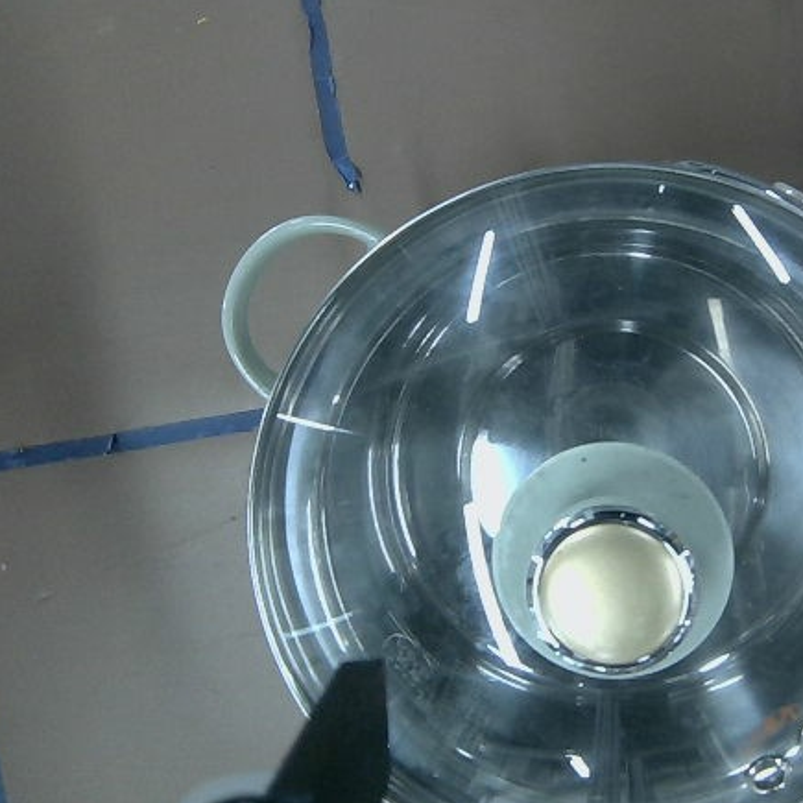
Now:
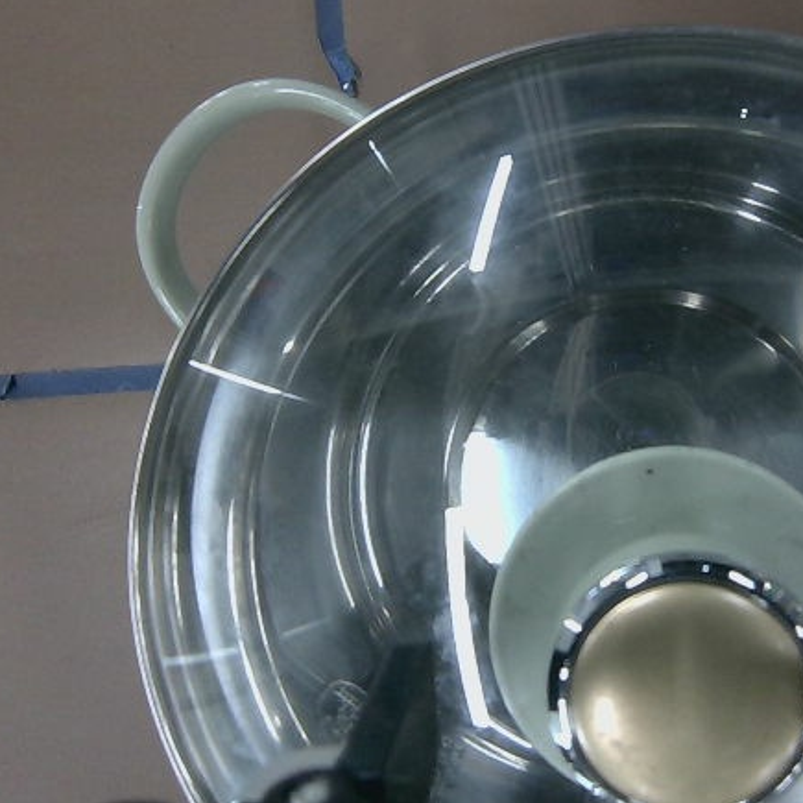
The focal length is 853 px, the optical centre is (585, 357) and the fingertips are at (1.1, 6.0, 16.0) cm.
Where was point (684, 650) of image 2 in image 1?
[609, 565]
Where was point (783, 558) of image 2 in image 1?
[673, 506]
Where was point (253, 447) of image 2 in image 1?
[320, 470]
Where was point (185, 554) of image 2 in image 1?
[284, 552]
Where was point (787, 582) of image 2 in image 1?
[674, 521]
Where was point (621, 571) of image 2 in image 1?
[566, 519]
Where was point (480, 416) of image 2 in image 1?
[481, 430]
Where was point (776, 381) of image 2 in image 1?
[702, 382]
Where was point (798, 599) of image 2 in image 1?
[678, 531]
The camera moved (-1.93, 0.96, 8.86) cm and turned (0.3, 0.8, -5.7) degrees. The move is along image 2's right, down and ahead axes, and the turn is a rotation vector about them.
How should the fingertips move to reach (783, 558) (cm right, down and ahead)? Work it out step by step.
Same point in image 1: (673, 506)
Lens distortion: small
With the camera's turn undone = (673, 506) rotated by (-0.3, -0.8, 5.7) degrees = (646, 518)
Shift in x = 646 − 783 = -137 px
Pixels from centre = 646 − 585 = 61 px
Depth = (focal length × move right − pixels from centre × move ahead) / shift = (853 × (-1.93) − 61 × 8.86) / (-137) = (-1646.29 − 540.46) / (-137) = -2186.75 / (-137) = 16.0 cm
Right of the camera = (x − centre x) × depth / focal length = (783 − 585) × 16.0 / 853 = 3.7 cm
Down from the camera = (y − centre y) × depth / focal length = (558 − 357) × 16.0 / 853 = 3.8 cm
From the fingertips = (right, down, depth) − fingertips = (3.7, 3.8, 16.0) − (1.1, 6.0, 16.0) = (2.6, -2.2, 0.0) cm
Between the fingers? no
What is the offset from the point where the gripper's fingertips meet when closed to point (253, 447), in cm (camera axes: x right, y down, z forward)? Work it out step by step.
Same point in image 1: (320, 470)
Lens distortion: small
With the camera's turn undone = (320, 470) rotated by (-0.3, -0.8, 5.7) degrees = (297, 447)
Shift in x = 297 − 253 = 44 px
Pixels from centre = 297 − 585 = -288 px
Depth = (focal length × move right − pixels from centre × move ahead) / shift = (853 × (-1.93) − (-288) × 8.86) / 44 = (-1646.29 − (-2551.68)) / 44 = 905.39 / 44 = 20.6 cm
Right of the camera = (x − centre x) × depth / focal length = (253 − 585) × 20.6 / 853 = -8.0 cm
Down from the camera = (y − centre y) × depth / focal length = (447 − 357) × 20.6 / 853 = 2.2 cm
From the fingertips = (right, down, depth) − fingertips = (-8.0, 2.2, 20.6) − (1.1, 6.0, 16.0) = (-9.1, -3.8, 4.6) cm
Between the fingers? no
